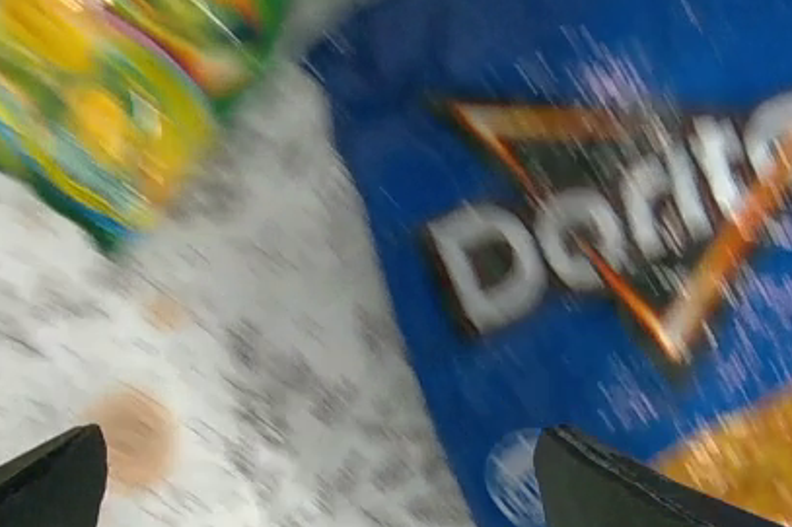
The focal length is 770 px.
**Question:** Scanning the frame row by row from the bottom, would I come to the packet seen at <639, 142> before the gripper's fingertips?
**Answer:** No

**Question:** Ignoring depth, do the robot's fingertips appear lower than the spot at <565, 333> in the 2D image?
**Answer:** Yes

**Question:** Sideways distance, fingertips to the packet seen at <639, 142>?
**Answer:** Right: 92 millimetres

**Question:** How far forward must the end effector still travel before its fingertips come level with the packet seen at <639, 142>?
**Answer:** Approx. 108 millimetres

